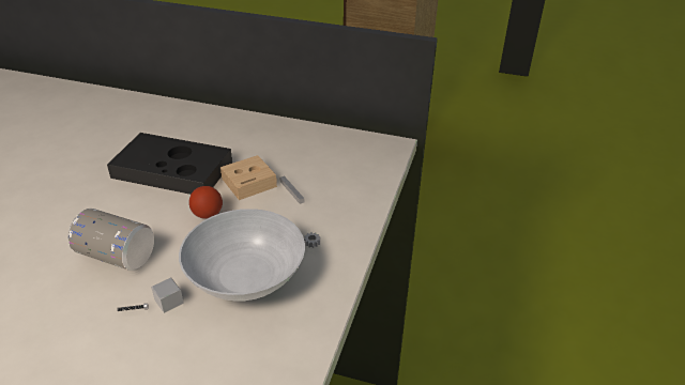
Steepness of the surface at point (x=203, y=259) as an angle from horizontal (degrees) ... 45 deg
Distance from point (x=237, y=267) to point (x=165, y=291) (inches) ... 5 inches
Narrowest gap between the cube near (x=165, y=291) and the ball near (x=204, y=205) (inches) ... 6 inches
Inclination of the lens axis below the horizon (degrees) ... 38 deg
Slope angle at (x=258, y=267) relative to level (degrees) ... 0 deg
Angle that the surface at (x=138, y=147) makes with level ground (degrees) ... 0 deg
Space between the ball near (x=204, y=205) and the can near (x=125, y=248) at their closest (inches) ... 3 inches
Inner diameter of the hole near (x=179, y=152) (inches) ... 2 inches
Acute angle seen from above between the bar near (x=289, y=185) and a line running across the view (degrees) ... 59 deg
